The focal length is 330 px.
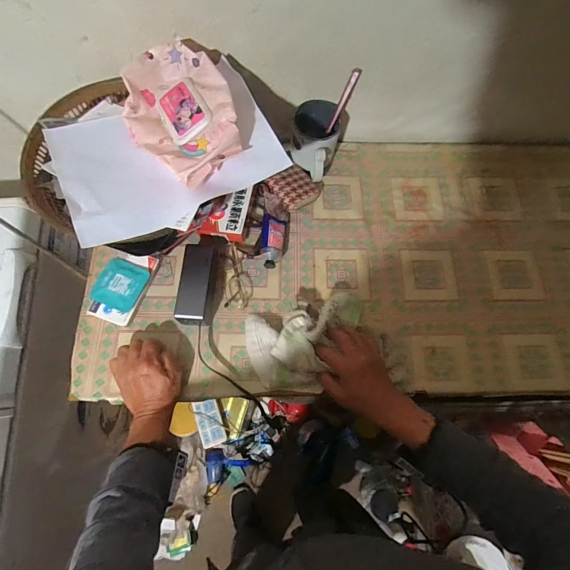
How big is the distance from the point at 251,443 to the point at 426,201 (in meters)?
1.08

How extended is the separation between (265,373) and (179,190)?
0.31m

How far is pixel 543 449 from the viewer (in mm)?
827

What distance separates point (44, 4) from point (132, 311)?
0.43 metres

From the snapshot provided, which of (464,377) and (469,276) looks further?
(469,276)

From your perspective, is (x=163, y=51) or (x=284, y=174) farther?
(x=284, y=174)

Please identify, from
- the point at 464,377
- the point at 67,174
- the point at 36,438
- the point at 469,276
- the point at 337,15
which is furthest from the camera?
the point at 36,438

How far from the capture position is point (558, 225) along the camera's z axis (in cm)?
65.9

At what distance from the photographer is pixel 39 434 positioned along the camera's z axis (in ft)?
3.31

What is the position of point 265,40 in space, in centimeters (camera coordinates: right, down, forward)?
(-3.0, -37.6, 51.2)

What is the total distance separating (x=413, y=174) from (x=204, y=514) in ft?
4.36

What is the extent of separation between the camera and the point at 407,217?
0.65 metres

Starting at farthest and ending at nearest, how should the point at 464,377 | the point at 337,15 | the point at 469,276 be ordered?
the point at 469,276
the point at 464,377
the point at 337,15

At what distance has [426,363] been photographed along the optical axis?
0.56 metres

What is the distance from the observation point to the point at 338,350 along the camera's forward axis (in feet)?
1.66

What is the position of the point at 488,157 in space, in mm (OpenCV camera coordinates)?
(423, -265, 689)

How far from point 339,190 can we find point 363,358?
13.52 inches

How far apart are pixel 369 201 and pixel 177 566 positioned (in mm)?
1359

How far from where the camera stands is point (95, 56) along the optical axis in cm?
49.5

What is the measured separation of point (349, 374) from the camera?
0.48m

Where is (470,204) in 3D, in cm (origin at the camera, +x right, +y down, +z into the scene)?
(36.6, -15.9, 65.5)

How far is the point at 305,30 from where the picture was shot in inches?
19.87

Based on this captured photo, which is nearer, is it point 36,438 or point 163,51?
point 163,51
